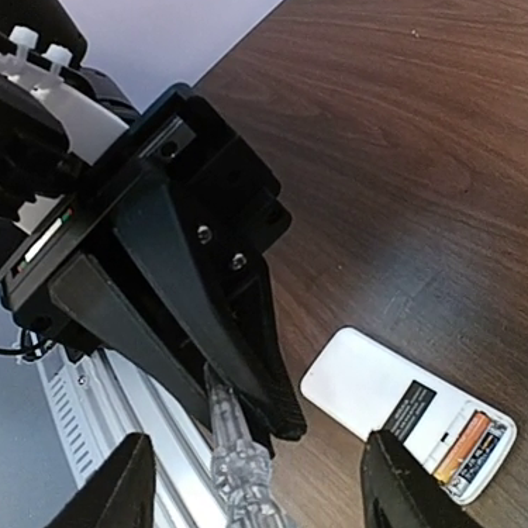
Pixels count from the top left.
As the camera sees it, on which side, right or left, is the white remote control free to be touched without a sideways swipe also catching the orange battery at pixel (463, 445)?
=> left
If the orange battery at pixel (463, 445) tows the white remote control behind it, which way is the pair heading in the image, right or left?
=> right
